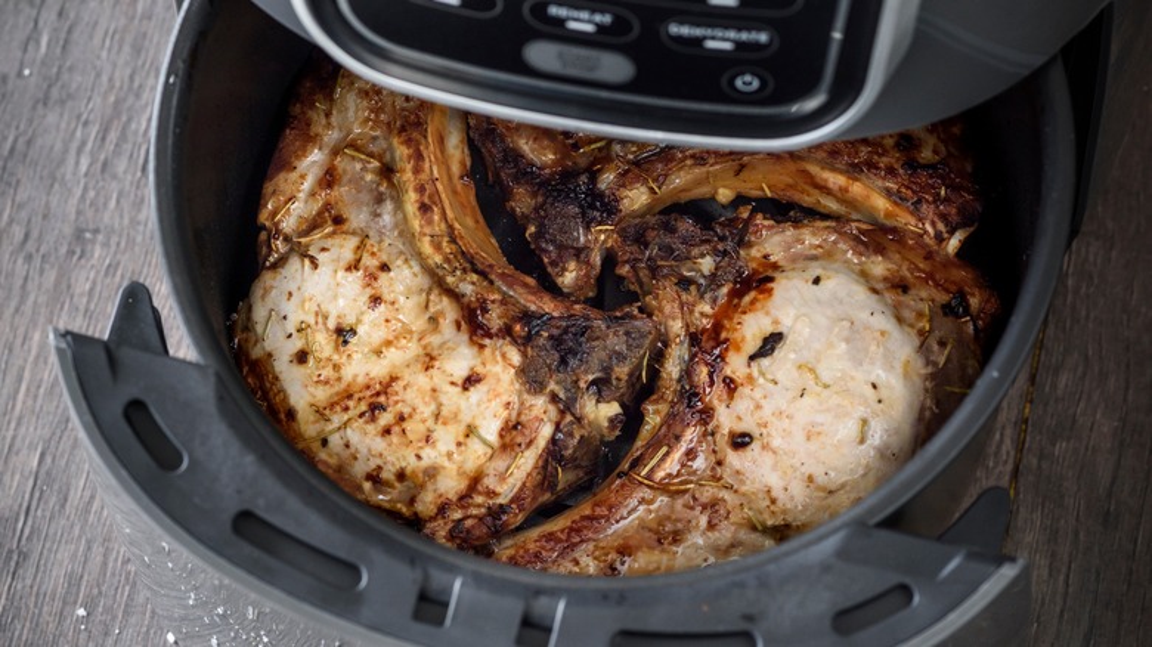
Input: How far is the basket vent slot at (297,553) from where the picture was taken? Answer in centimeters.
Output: Close to 40.6 cm.
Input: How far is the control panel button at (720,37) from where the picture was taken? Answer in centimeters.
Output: Close to 38.2 cm.
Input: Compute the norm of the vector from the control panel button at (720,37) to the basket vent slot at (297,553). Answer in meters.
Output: Estimated: 0.140 m.
